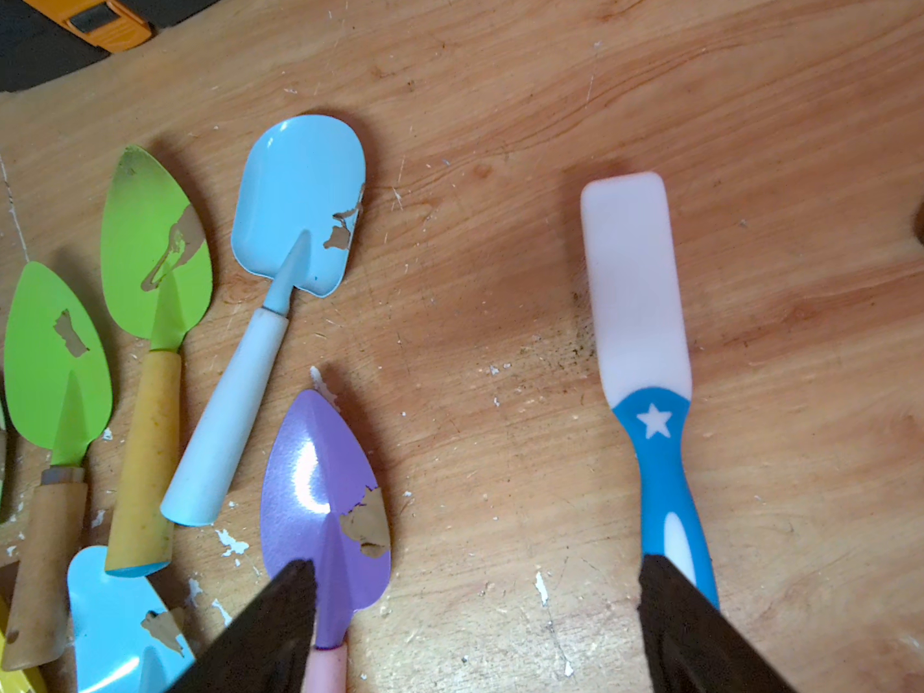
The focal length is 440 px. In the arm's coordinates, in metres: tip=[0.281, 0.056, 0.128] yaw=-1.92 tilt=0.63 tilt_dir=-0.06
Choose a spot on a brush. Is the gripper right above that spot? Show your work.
Brush: pixel (634, 292)
Going straight down, the gripper lands at: (530, 482)
Error right in the picture ≈ 0.046 m
Error up in the picture ≈ 0.078 m
Picture right, in the arm's axes = (cos(yaw), sin(yaw)) = (cos(-1.92), sin(-1.92)) = (-0.342, -0.940)
Picture up, in the arm's axes = (-sin(yaw), cos(yaw)) = (0.940, -0.342)
Move = error right × picture right + error up × picture up = 0.046 × (-0.342, -0.940) + 0.078 × (0.940, -0.342) = (0.058, -0.070) m
New position = tip + move = (0.281, 0.056) + (0.058, -0.070) = (0.339, -0.014) m
Distance to move = √(0.058² + (-0.070)²) = 0.091 m
Lined up (within 0.02 m)? 0.091 ≥ 0.02, so no
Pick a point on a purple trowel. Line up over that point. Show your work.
Purple trowel: pixel (325, 493)
Going straight down, the gripper lands at: (530, 482)
Error right in the picture ≈ -0.103 m
Error up in the picture ≈ -0.008 m
Picture right, in the arm's axes = (cos(yaw), sin(yaw)) = (cos(-1.92), sin(-1.92)) = (-0.342, -0.940)
Picture up, in the arm's axes = (-sin(yaw), cos(yaw)) = (0.940, -0.342)
Move = error right × picture right + error up × picture up = -0.103 × (-0.342, -0.940) + (-0.008) × (0.940, -0.342) = (0.028, 0.100) m
New position = tip + move = (0.281, 0.056) + (0.028, 0.100) = (0.309, 0.156) m
Distance to move = √(0.028² + 0.100²) = 0.104 m
Lined up before moving (within 0.02 m)? 0.104 ≥ 0.02, so no
